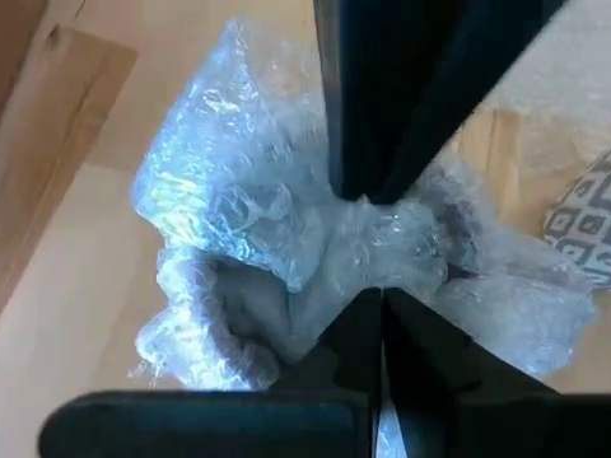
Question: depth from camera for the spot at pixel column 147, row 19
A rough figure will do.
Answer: Approximately 23 centimeters

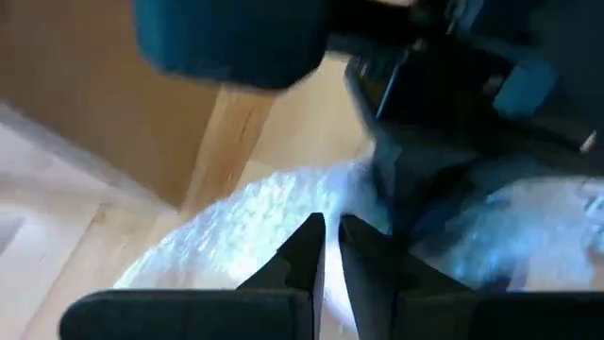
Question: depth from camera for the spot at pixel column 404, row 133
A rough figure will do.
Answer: Approximately 11 centimeters

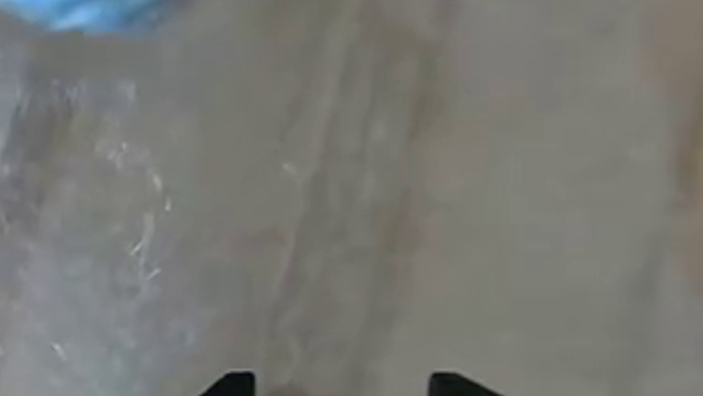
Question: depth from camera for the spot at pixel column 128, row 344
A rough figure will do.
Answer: Approximately 23 centimeters

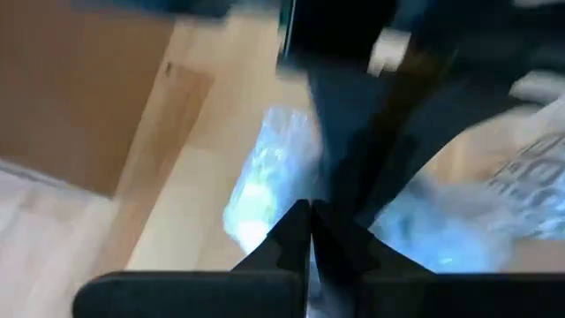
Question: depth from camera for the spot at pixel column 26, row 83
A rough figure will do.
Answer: Approximately 14 centimeters

